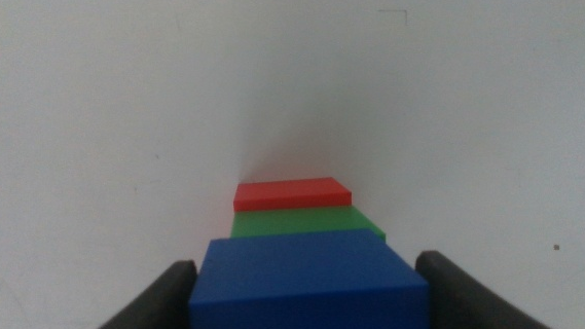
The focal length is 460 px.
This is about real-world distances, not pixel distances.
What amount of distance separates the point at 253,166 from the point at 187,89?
1.99 inches

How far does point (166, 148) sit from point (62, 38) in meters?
0.07

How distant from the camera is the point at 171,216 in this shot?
23.9 cm

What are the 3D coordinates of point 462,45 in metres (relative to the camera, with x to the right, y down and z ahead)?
(0.090, -0.063, 0.249)

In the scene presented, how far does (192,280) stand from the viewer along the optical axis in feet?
0.36

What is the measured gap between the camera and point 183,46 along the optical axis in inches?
9.21

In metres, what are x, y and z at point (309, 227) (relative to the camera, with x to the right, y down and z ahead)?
(0.007, 0.025, 0.186)

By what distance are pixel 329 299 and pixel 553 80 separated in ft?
0.70

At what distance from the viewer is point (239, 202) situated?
0.22 metres

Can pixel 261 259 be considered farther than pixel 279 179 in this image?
No

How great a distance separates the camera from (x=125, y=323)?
0.285ft

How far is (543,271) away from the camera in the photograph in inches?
10.31

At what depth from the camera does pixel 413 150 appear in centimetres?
25.0

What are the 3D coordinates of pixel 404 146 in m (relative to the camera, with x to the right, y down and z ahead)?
(0.060, -0.010, 0.249)

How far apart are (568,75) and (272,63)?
0.16 metres

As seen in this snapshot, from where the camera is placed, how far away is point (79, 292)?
0.782 feet

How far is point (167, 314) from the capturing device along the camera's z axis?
0.09 meters

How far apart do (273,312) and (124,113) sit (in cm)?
16.3

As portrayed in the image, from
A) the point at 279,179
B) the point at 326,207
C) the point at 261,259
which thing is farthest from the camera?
the point at 279,179

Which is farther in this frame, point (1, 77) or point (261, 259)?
point (1, 77)

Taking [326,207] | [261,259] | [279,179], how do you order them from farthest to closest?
[279,179] > [326,207] > [261,259]

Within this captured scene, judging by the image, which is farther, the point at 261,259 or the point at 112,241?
the point at 112,241

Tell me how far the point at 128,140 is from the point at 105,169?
0.060 feet
